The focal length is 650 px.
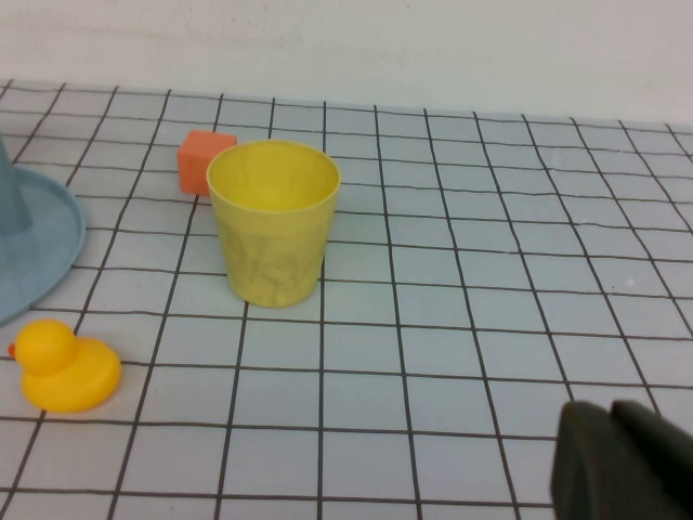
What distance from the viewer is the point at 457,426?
0.354 meters

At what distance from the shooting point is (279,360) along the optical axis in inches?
14.85

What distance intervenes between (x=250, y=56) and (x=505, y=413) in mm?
387

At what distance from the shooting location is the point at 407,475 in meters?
0.330

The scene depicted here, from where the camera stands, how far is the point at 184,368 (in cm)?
36.6

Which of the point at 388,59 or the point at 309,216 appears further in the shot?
the point at 388,59

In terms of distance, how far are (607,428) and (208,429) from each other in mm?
268

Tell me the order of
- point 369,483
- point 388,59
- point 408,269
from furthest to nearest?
point 388,59 > point 408,269 > point 369,483

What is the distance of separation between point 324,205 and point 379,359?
9.7 centimetres

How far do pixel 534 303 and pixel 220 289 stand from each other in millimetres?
205

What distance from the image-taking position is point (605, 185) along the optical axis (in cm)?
55.0

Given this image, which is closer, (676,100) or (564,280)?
(564,280)

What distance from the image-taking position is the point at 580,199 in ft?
1.741

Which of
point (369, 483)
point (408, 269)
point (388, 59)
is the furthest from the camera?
point (388, 59)

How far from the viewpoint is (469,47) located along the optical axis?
1.915ft

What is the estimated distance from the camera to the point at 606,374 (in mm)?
393

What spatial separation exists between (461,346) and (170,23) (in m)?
0.375

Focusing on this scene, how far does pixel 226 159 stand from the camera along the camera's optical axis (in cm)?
39.2

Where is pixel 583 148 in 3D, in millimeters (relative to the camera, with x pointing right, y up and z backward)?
(221, 107, -594)

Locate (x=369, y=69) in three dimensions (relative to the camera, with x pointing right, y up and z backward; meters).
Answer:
(0.029, 0.180, -0.595)

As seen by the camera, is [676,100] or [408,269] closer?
[408,269]

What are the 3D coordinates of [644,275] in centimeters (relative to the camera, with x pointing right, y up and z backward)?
(21.6, -0.6, -46.6)

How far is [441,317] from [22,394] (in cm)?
24.3
